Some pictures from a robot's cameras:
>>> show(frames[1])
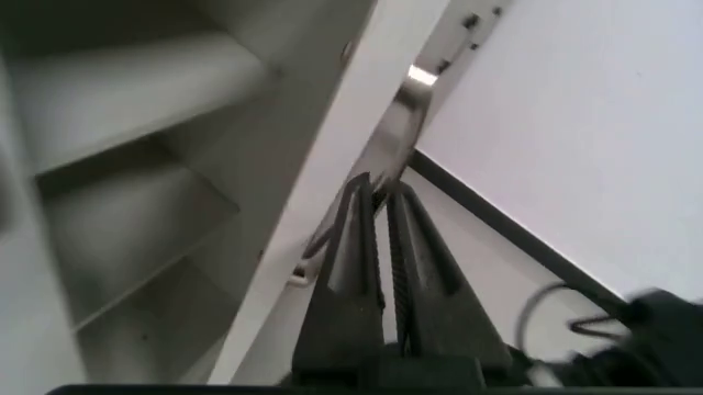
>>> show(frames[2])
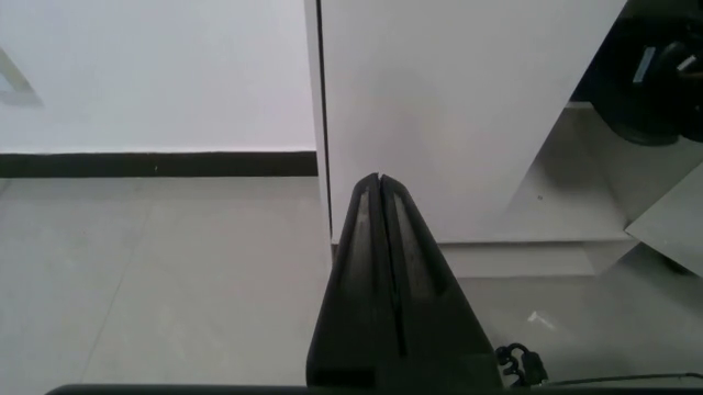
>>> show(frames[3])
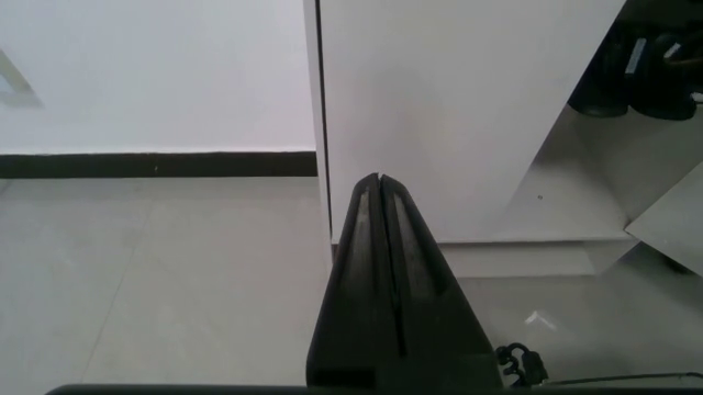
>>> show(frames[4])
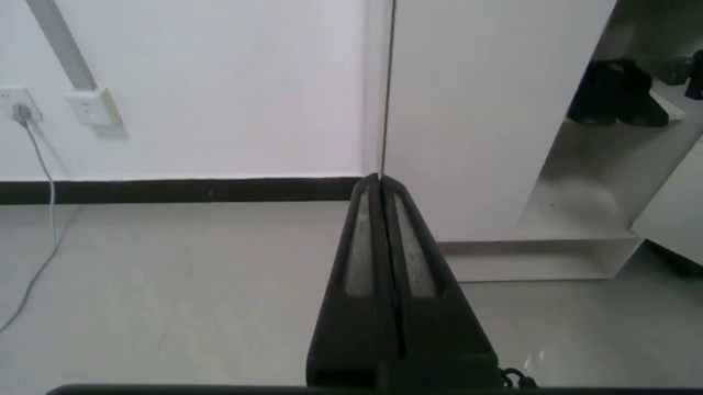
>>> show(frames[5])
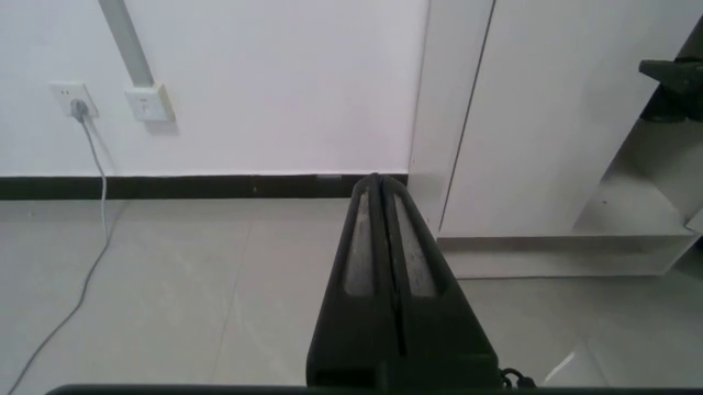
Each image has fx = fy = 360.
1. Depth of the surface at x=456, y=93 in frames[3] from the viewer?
That's 29.5 centimeters.
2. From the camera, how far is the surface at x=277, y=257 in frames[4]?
It's roughly 67.9 centimeters from the lens.
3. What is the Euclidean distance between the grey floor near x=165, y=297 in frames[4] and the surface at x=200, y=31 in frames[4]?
About 45.1 centimeters apart.
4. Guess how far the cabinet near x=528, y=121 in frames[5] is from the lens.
It's about 42.8 centimeters away.
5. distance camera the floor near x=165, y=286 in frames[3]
It's 55.9 centimeters away.
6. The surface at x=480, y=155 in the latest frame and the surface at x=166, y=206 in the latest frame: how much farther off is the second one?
Around 30.4 centimeters deeper.
